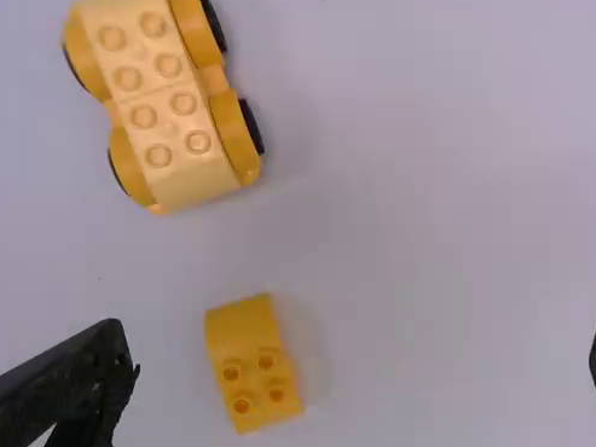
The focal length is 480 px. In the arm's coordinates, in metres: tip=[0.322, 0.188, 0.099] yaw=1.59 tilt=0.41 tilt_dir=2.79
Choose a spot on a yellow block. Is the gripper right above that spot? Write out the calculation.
Yellow block: at (250, 359)
Spot straight below the gripper: (317, 225)
Error right in the picture ≈ -0.032 m
Error up in the picture ≈ -0.055 m
Picture right, in the arm's axes = (cos(yaw), sin(yaw)) = (cos(1.59), sin(1.59)) = (-0.019, 1.000)
Picture up, in the arm's axes = (-sin(yaw), cos(yaw)) = (-1.000, -0.019)
Move = error right × picture right + error up × picture up = -0.032 × (-0.019, 1.000) + (-0.055) × (-1.000, -0.019) = (0.056, -0.031) m
Target = tip + move = (0.322, 0.188) + (0.056, -0.031) = (0.378, 0.157) m
Distance to move = √(0.056² + (-0.031)²) = 0.064 m
Lined up (within 0.02 m)? 0.064 ≥ 0.02, so no
